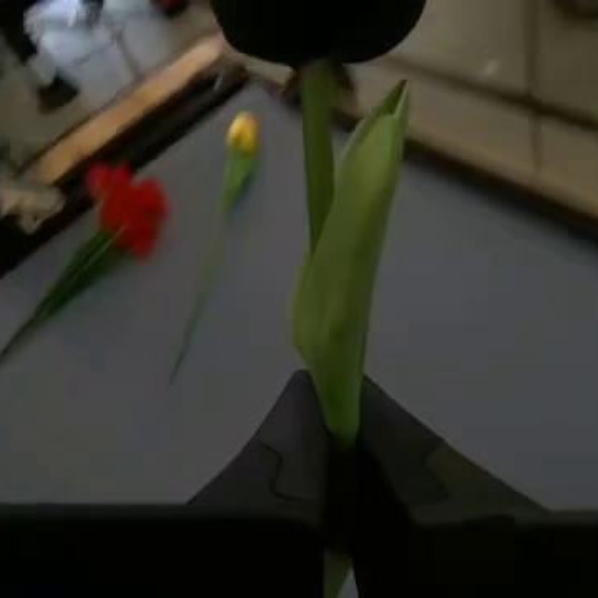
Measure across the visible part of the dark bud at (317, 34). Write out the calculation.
True span: about 3.0 cm
Edges: (223, 34), (407, 34)
Span in the image = 407 - 223 = 184 px
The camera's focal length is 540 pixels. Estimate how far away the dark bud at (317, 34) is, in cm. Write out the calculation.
Depth = focal length * true span / span in the image = 540 * 3.0 / 184 = 8.8 cm
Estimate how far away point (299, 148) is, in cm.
59.0
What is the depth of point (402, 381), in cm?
39.5
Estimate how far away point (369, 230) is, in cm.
8.4
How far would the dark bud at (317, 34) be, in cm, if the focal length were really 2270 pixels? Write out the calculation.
Depth = focal length * true span / span in the image = 2270 * 3.0 / 184 = 37.0 cm
